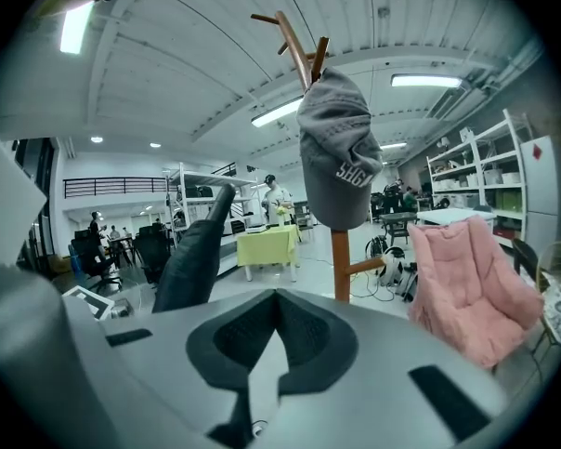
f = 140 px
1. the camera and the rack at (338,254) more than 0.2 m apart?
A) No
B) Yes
B
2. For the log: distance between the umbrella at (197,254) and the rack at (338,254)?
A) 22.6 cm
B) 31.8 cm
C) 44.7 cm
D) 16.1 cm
A
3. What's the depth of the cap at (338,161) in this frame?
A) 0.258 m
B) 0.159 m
B
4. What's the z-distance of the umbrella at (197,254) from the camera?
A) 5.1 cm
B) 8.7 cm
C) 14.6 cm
C
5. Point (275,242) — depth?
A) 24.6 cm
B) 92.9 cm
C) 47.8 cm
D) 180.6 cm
D
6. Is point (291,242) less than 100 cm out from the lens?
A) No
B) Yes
A
